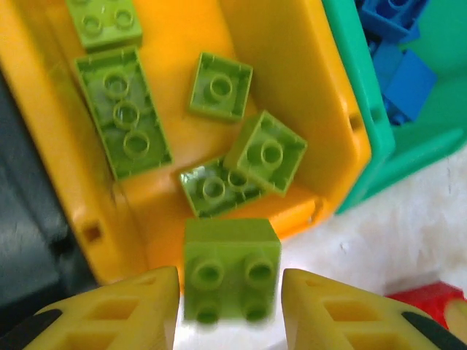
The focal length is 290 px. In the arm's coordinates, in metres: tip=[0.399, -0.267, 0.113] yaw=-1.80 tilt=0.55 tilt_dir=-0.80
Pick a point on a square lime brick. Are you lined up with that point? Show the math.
Square lime brick: pixel (232, 255)
Spot straight below the gripper: (231, 282)
Error right in the picture ≈ -0.002 m
Error up in the picture ≈ 0.011 m
Picture right, in the arm's axes = (cos(yaw), sin(yaw)) = (cos(-1.80), sin(-1.80)) = (-0.227, -0.974)
Picture up, in the arm's axes = (-sin(yaw), cos(yaw)) = (0.974, -0.227)
Move = error right × picture right + error up × picture up = -0.002 × (-0.227, -0.974) + 0.011 × (0.974, -0.227) = (0.011, -0.001) m
New position = tip + move = (0.399, -0.267) + (0.011, -0.001) = (0.410, -0.268) m
Distance to move = √(0.011² + (-0.001)²) = 0.011 m
Lined up (within 0.02 m)? 0.011 < 0.02, so yes
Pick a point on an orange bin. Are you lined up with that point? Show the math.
Orange bin: pixel (300, 67)
Spot straight below the gripper: (231, 282)
Error right in the picture ≈ 0.043 m
Error up in the picture ≈ 0.085 m
Picture right, in the arm's axes = (cos(yaw), sin(yaw)) = (cos(-1.80), sin(-1.80)) = (-0.227, -0.974)
Picture up, in the arm's axes = (-sin(yaw), cos(yaw)) = (0.974, -0.227)
Move = error right × picture right + error up × picture up = 0.043 × (-0.227, -0.974) + 0.085 × (0.974, -0.227) = (0.073, -0.061) m
New position = tip + move = (0.399, -0.267) + (0.073, -0.061) = (0.472, -0.328) m
Distance to move = √(0.073² + (-0.061)²) = 0.095 m
Lined up (within 0.02 m)? 0.095 ≥ 0.02, so no
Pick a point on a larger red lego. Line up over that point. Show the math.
Larger red lego: pixel (430, 298)
Spot straight below the gripper: (231, 282)
Error right in the picture ≈ 0.192 m
Error up in the picture ≈ -0.061 m
Picture right, in the arm's axes = (cos(yaw), sin(yaw)) = (cos(-1.80), sin(-1.80)) = (-0.227, -0.974)
Picture up, in the arm's axes = (-sin(yaw), cos(yaw)) = (0.974, -0.227)
Move = error right × picture right + error up × picture up = 0.192 × (-0.227, -0.974) + (-0.061) × (0.974, -0.227) = (-0.103, -0.173) m
New position = tip + move = (0.399, -0.267) + (-0.103, -0.173) = (0.296, -0.440) m
Distance to move = √((-0.103)² + (-0.173)²) = 0.201 m
Lined up before moving (within 0.02 m)? 0.201 ≥ 0.02, so no
